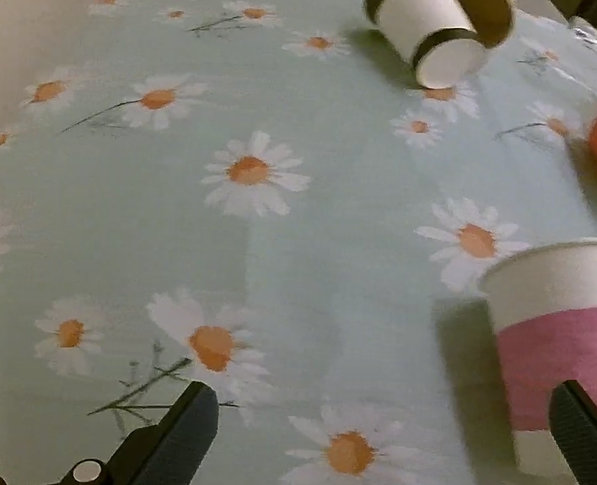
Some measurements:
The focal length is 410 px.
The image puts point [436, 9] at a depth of 25.2 centimeters.
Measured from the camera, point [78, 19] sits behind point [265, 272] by 13.6 centimeters.
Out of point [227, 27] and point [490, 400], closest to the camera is point [490, 400].
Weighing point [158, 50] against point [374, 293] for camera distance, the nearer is point [374, 293].
